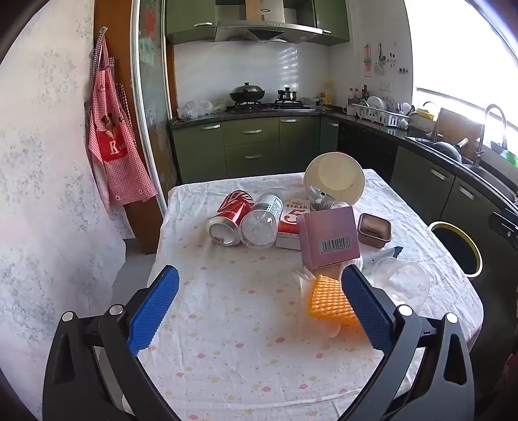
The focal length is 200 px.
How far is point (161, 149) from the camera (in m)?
1.155
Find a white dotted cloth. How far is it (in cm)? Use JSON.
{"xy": [230, 351], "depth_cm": 20.0}
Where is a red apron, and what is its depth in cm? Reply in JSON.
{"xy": [112, 145], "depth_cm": 75.6}
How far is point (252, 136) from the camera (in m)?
1.555
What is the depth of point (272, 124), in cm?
153.4
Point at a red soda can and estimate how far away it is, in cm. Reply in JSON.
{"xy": [223, 230], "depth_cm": 33.1}
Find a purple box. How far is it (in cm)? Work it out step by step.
Location: (328, 234)
Edges: (324, 210), (332, 264)
Apparent span = √((332 - 324)² + (264 - 210)²) = 55 px
True span ≈ 7.6 cm
Depth = focal length × true span / apparent span = 200 × 7.6 / 55 = 27.6 cm
